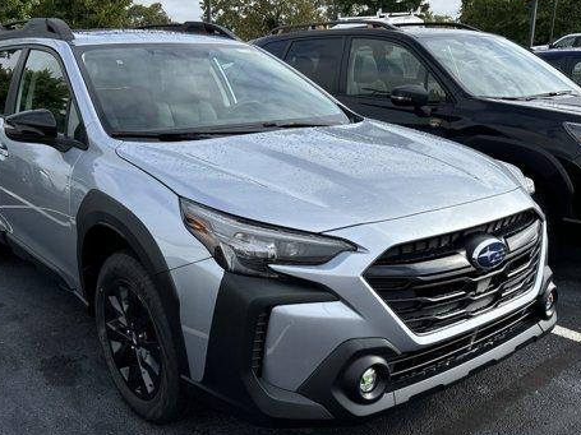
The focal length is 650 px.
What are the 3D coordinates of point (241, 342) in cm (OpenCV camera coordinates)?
(-16, 42, 216)

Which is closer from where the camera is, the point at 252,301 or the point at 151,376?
the point at 252,301

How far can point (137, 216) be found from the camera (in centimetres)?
253

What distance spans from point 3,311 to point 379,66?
138 inches

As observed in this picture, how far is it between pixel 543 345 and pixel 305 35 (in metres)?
3.69

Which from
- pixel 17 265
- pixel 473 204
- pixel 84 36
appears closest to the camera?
pixel 473 204

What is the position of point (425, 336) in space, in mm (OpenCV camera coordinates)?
(475, 418, 2310)

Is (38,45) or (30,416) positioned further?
(38,45)

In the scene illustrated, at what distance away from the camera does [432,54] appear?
508 centimetres

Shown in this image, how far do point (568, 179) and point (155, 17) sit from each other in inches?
3201

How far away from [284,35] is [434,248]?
4.55 m

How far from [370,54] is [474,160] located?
277 centimetres

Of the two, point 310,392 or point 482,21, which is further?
point 482,21

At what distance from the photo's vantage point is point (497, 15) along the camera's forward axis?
1578 inches

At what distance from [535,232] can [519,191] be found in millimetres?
186

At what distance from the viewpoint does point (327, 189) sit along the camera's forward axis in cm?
247

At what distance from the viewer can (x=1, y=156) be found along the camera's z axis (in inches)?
150

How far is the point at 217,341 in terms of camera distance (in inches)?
87.9

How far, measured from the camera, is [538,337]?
2.81m

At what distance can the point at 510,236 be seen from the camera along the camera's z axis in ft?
8.65

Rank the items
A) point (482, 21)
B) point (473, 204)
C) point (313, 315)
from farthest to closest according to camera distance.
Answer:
point (482, 21) > point (473, 204) > point (313, 315)

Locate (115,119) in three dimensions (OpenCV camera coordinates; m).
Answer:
(-0.82, -0.46, 3.03)

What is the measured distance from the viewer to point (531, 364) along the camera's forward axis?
11.3ft
